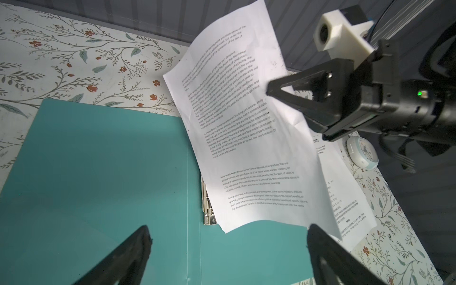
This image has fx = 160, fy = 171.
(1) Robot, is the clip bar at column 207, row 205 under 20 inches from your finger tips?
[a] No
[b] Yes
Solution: [b] Yes
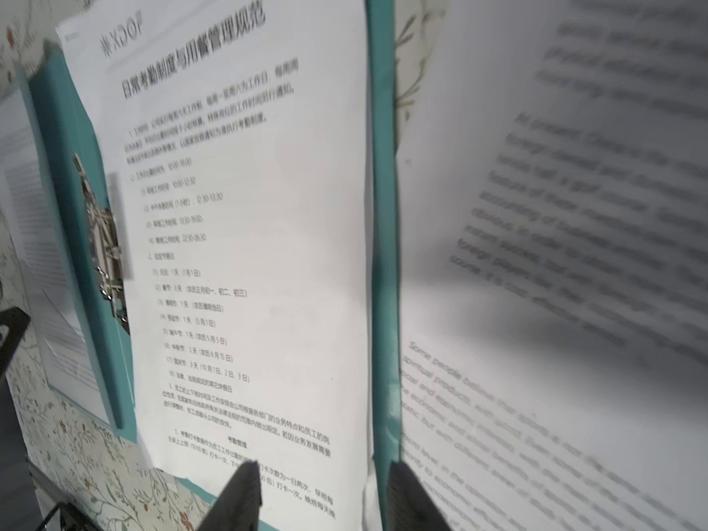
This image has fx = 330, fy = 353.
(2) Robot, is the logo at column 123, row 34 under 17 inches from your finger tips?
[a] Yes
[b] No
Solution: [a] Yes
